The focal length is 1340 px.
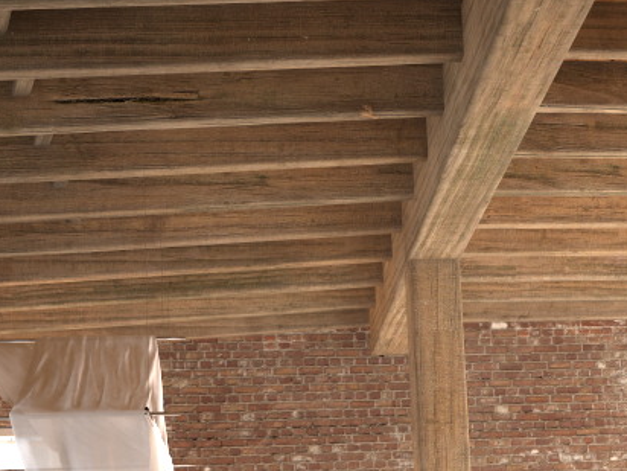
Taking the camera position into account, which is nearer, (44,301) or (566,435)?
(44,301)

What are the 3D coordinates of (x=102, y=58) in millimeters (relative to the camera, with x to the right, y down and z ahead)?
(-836, -686, 5735)

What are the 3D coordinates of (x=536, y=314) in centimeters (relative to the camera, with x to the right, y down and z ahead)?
(172, 59, 1038)

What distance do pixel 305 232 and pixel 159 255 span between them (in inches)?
41.2

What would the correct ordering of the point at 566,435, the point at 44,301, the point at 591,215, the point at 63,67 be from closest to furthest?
the point at 63,67, the point at 591,215, the point at 44,301, the point at 566,435

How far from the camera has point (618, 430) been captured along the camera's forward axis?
10188 millimetres

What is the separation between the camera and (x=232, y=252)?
8570mm

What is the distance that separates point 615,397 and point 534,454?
31.5 inches

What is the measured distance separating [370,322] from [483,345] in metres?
0.92

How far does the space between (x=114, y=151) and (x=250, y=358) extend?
143 inches

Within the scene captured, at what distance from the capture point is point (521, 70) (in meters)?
5.38

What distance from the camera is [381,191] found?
7495 millimetres

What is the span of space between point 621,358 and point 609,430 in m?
0.58

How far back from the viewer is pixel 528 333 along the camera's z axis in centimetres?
1040

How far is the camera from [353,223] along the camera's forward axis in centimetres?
805

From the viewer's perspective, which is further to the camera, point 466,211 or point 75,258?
point 75,258

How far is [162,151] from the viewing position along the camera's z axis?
6876 millimetres

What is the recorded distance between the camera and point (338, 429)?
33.1 feet

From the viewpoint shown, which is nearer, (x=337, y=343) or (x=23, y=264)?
(x=23, y=264)

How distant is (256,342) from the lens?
10272 millimetres

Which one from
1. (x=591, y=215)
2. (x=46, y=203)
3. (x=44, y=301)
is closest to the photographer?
(x=46, y=203)

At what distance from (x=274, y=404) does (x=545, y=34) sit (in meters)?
5.55

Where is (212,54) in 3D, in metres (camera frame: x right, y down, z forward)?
(-0.40, -0.72, 5.77)
